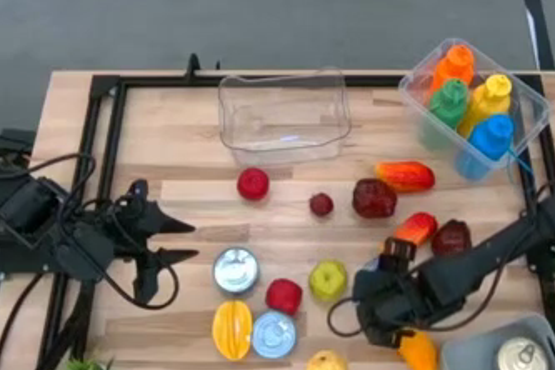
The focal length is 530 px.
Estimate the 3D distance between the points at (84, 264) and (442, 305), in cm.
46.9
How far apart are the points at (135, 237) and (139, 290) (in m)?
0.07
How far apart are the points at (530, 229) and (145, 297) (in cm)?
51.0
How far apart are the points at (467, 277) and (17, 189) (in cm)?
60.0
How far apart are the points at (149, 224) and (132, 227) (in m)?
0.02
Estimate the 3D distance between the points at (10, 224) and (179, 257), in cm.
22.8
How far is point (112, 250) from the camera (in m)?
0.73
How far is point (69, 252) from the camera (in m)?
0.63
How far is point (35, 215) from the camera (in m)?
0.68
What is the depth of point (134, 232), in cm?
70.0
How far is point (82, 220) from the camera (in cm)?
72.3
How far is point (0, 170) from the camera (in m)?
0.69
